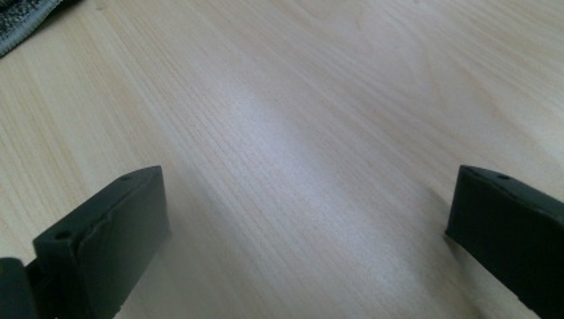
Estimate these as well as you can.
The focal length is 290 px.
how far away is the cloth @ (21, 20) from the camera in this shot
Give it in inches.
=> 5.3 inches
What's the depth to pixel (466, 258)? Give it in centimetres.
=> 9.1 centimetres
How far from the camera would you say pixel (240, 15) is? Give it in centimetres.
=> 14.5 centimetres
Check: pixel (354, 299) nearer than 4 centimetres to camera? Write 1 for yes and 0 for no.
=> 0
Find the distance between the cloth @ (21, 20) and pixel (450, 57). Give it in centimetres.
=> 20.0 centimetres
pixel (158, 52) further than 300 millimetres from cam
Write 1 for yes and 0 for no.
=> 0
